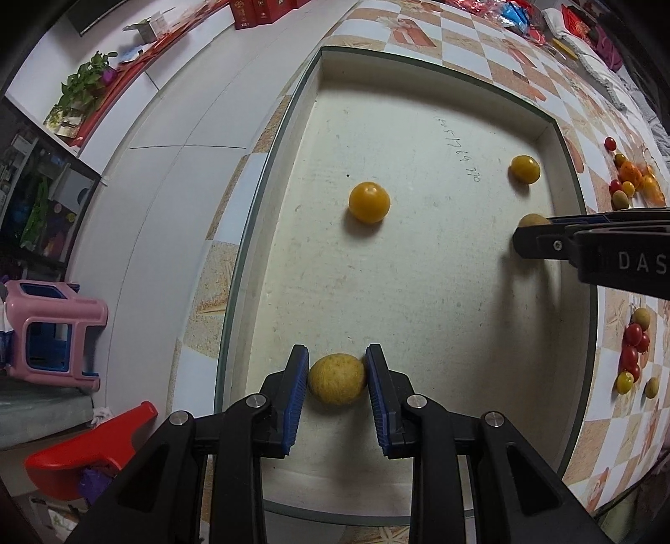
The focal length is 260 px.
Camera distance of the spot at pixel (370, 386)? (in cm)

10.4 cm

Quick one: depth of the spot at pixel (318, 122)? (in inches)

6.1 in

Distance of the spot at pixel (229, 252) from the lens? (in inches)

5.5 in

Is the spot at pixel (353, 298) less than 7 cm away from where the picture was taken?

no

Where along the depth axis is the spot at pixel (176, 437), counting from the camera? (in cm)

5.6 cm

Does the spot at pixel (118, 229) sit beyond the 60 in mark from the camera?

no

